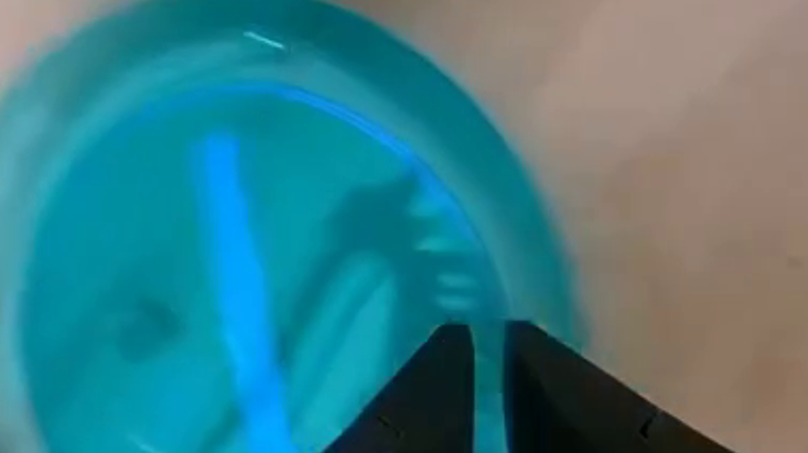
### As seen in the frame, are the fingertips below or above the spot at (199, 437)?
above

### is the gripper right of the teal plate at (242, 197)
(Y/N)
Y

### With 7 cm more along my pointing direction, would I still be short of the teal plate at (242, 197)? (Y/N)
N

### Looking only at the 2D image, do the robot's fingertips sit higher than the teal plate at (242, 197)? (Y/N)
N

